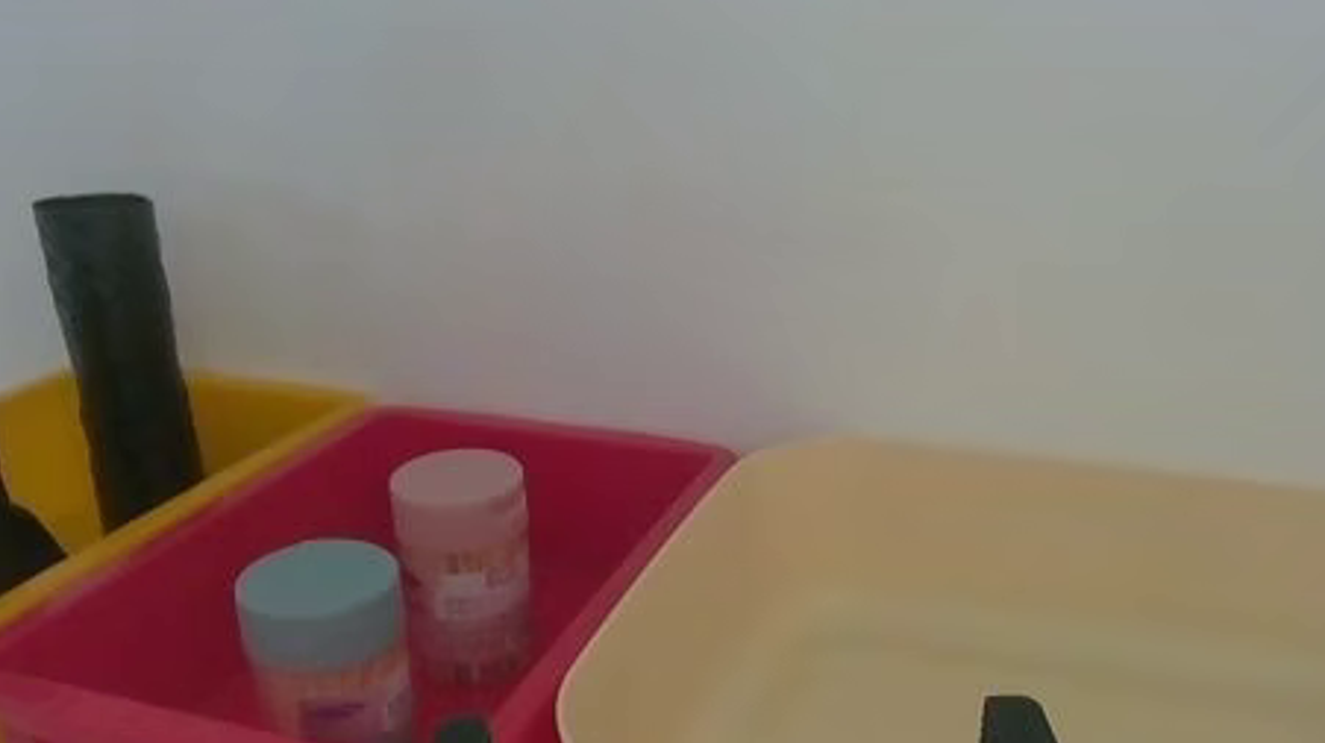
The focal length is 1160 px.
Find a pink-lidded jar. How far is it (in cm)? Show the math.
Position in the image: (462, 512)
Opposite edges: (453, 450), (477, 683)
Size in the image = √((477 - 453)² + (683 - 450)²) = 234 px
Real size ≈ 8.9 cm
Depth = focal length · real size / size in the image = 1160 · 8.9 / 234 = 44.1 cm
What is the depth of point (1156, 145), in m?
0.407
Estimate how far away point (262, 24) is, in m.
0.495
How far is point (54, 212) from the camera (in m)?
0.457
